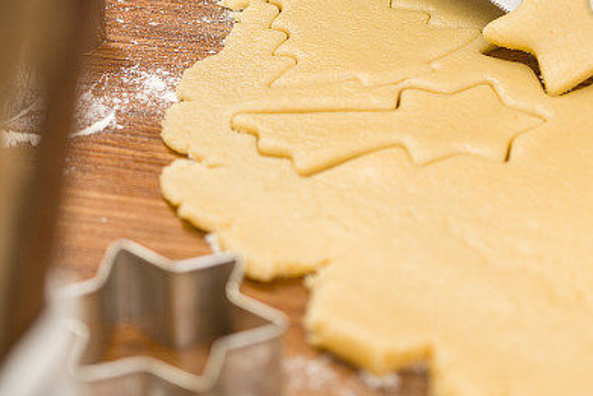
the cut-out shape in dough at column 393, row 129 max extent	7.8 cm.
